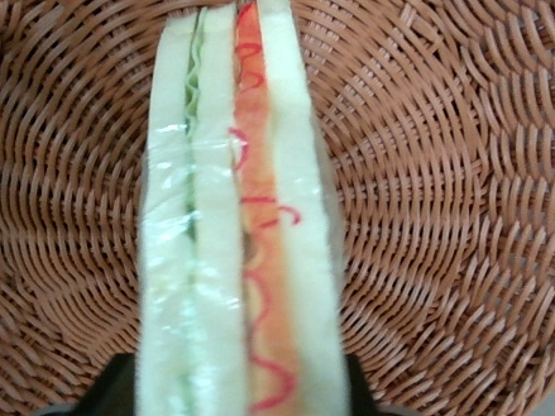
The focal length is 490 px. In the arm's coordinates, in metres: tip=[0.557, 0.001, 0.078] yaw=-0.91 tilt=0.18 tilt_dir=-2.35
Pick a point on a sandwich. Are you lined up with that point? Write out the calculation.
Sandwich: pixel (240, 223)
Going straight down, the gripper lands at: (238, 373)
Gap right in the picture ≈ 0.003 m
Gap up in the picture ≈ 0.061 m
Picture right, in the arm's axes = (cos(yaw), sin(yaw)) = (cos(-0.91), sin(-0.91)) = (0.614, -0.790)
Picture up, in the arm's axes = (-sin(yaw), cos(yaw)) = (0.790, 0.614)
Move = gap right × picture right + gap up × picture up = 0.003 × (0.614, -0.790) + 0.061 × (0.790, 0.614) = (0.050, 0.035) m
New position = tip + move = (0.557, 0.001) + (0.050, 0.035) = (0.607, 0.036) m
Distance to move = √(0.050² + 0.035²) = 0.061 m
Lined up (within 0.02 m)? 0.061 ≥ 0.02, so no
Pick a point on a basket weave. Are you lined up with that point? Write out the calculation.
Basket weave: pixel (474, 159)
Going straight down, the gripper lands at: (238, 373)
Gap right in the picture ≈ 0.101 m
Gap up in the picture ≈ 0.055 m
Picture right, in the arm's axes = (cos(yaw), sin(yaw)) = (cos(-0.91), sin(-0.91)) = (0.614, -0.790)
Picture up, in the arm's axes = (-sin(yaw), cos(yaw)) = (0.790, 0.614)
Move = gap right × picture right + gap up × picture up = 0.101 × (0.614, -0.790) + 0.055 × (0.790, 0.614) = (0.105, -0.046) m
New position = tip + move = (0.557, 0.001) + (0.105, -0.046) = (0.662, -0.045) m
Distance to move = √(0.105² + (-0.046)²) = 0.115 m
Lined up (within 0.02 m)? 0.115 ≥ 0.02, so no
